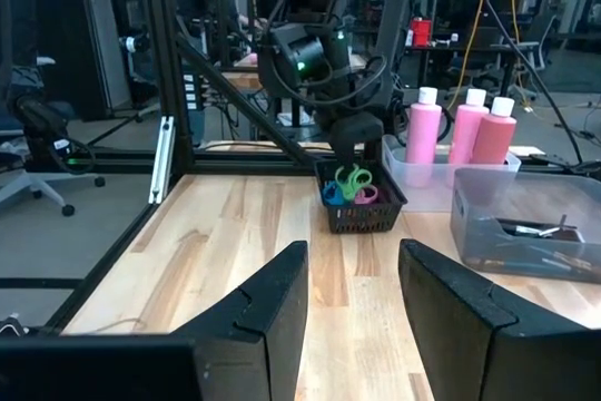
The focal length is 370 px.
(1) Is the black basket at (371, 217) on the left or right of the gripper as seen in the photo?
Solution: right
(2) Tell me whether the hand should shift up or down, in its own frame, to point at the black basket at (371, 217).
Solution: down
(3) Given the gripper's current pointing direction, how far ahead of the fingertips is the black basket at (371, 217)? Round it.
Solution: 0.35m
